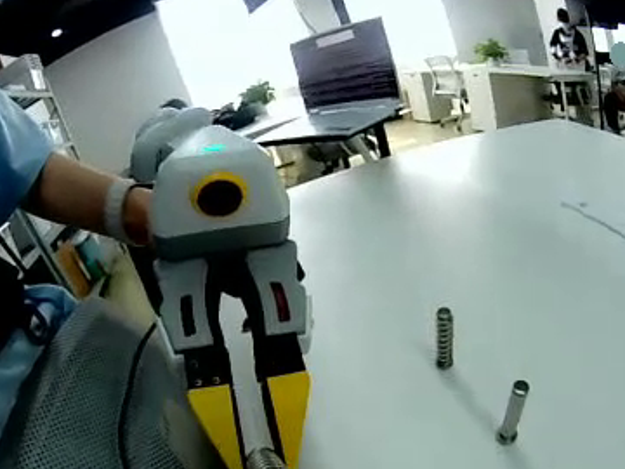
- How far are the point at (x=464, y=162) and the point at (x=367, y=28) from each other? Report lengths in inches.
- ~16.9 inches
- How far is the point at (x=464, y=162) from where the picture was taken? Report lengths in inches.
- ~29.4 inches
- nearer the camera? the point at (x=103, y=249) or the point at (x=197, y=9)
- the point at (x=103, y=249)
